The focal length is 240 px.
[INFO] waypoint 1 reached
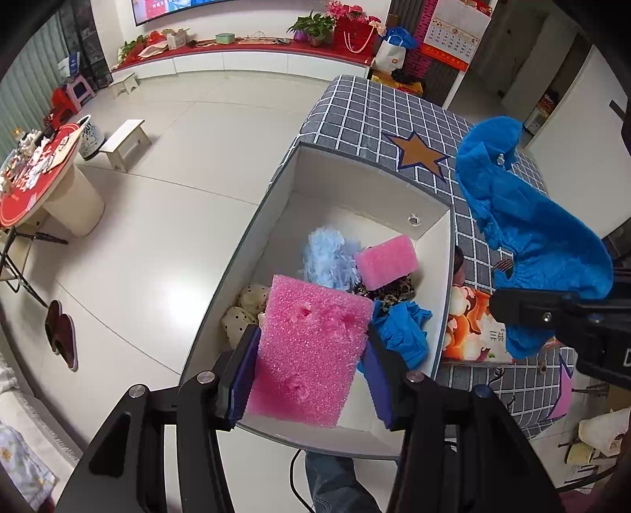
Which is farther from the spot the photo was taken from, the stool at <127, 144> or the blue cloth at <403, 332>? I'd go with the stool.
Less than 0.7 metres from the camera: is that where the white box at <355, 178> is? yep
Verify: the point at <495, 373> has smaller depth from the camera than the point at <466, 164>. nope
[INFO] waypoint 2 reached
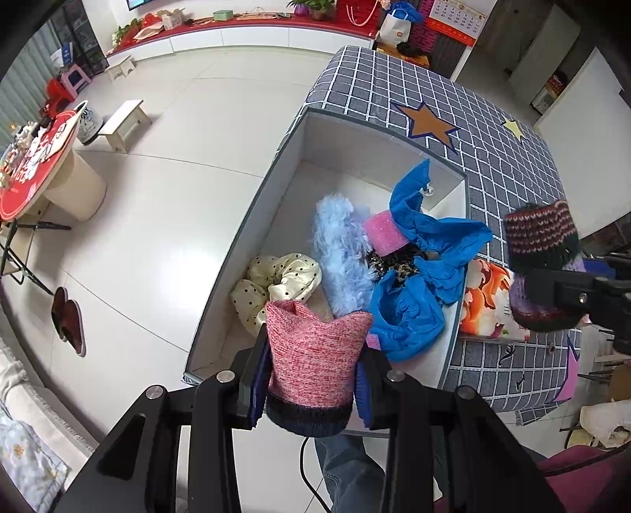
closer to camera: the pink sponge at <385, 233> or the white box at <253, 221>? The white box.
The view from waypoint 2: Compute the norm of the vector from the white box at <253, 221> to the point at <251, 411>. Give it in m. Roughly 0.161 metres.
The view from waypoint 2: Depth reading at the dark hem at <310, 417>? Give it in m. Close to 0.078 metres.
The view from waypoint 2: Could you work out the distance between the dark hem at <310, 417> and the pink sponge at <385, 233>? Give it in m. Straight line: 0.196 metres.
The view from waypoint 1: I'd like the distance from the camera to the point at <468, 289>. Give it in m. Close to 0.247 metres.
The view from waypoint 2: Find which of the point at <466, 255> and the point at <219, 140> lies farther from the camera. The point at <219, 140> lies farther out.
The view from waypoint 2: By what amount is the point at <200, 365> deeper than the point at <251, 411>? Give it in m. Roughly 0.108 metres.
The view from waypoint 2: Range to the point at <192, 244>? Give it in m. It's roughly 0.845 metres from the lens.
